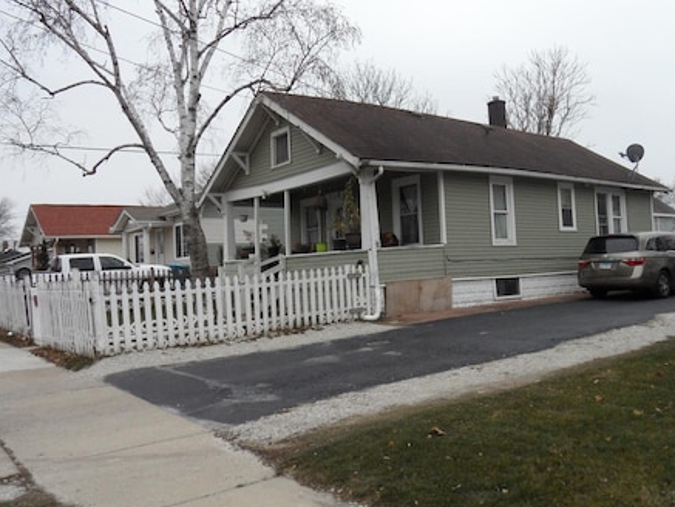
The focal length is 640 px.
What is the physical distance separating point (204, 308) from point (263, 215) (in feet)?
50.3

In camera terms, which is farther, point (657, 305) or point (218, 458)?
point (657, 305)

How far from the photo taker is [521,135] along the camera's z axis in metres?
21.1

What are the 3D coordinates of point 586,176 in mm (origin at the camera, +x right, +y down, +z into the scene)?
(7382, -2273, 18239)

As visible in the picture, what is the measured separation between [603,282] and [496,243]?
110 inches

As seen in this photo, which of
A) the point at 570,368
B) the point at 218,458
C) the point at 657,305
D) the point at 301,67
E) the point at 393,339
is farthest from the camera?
the point at 301,67

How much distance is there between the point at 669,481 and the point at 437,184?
1170 centimetres

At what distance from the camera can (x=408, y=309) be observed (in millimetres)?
14195

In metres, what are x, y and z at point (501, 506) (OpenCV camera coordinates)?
(0.95, 1.47, 3.65)

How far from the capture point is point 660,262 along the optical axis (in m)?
14.4

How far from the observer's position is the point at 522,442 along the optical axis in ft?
14.8

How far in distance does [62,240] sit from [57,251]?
103cm

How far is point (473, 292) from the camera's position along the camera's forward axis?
15525mm

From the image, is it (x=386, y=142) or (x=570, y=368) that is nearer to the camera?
(x=570, y=368)

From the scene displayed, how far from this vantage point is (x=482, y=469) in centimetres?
415

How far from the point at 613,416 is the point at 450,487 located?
1.78m

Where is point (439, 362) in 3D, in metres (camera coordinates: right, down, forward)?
(1.37, 1.46, 8.45)

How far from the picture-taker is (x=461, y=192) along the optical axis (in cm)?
1534

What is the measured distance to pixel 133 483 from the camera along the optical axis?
16.1ft

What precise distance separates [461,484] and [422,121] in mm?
15565

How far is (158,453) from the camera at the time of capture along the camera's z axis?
559 centimetres

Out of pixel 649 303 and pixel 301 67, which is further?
pixel 301 67

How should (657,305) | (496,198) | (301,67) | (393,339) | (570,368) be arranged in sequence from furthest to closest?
(301,67) → (496,198) → (657,305) → (393,339) → (570,368)
